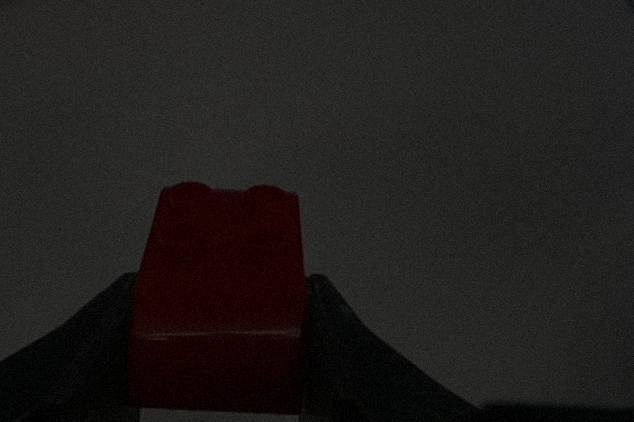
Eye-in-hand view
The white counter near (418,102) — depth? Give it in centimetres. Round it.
42 cm.
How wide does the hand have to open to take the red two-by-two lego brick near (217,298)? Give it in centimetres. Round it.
3 cm.
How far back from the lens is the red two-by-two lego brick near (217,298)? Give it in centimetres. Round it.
12 cm.
